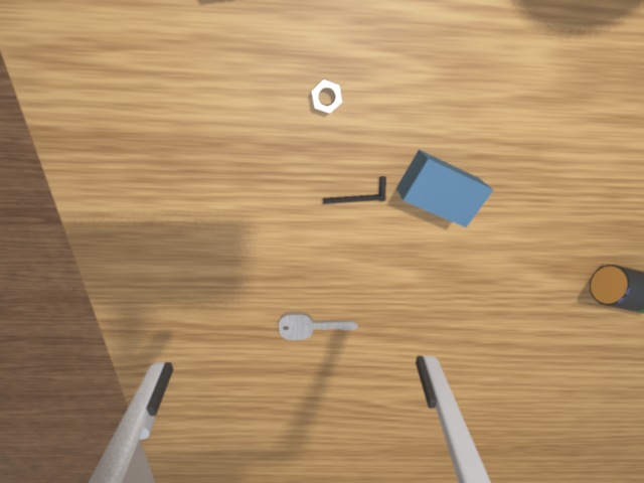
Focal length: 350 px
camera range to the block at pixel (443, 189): 18.0 cm
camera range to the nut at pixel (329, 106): 16.9 cm
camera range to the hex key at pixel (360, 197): 19.7 cm
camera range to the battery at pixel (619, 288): 21.2 cm
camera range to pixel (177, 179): 19.2 cm
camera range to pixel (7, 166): 107.0 cm
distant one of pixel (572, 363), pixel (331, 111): pixel (572, 363)
